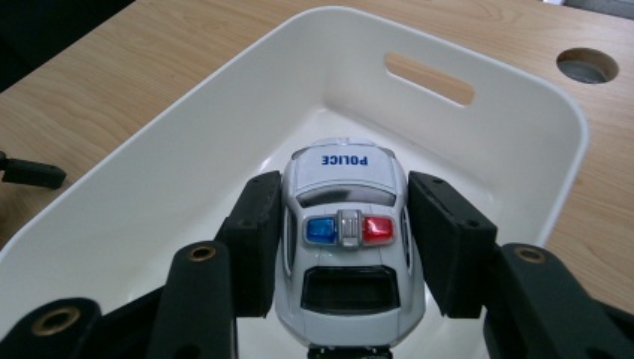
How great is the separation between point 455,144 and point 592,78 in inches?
6.90

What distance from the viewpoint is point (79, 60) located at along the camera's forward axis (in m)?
0.398

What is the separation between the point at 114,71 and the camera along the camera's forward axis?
0.379 meters

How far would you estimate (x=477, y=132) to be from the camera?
0.228 meters

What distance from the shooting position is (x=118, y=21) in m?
0.434

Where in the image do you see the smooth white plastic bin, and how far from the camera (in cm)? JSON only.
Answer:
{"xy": [522, 150], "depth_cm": 20.8}

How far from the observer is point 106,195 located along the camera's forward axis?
0.633 ft

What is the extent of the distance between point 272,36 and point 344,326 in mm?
206

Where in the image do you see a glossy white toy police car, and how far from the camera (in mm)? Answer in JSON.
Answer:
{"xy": [344, 247], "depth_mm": 83}

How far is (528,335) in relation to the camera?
54 millimetres

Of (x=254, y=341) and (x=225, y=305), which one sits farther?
(x=254, y=341)

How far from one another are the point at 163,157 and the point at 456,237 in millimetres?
194

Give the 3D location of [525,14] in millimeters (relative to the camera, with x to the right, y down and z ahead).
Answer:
(225, -178, 345)

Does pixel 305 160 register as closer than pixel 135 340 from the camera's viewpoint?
No

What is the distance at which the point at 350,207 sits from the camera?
0.290 feet

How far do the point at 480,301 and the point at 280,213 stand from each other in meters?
0.055

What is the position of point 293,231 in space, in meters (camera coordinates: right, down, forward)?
(-0.006, 0.014, 0.091)

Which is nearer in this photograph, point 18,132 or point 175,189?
point 175,189

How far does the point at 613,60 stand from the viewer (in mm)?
299
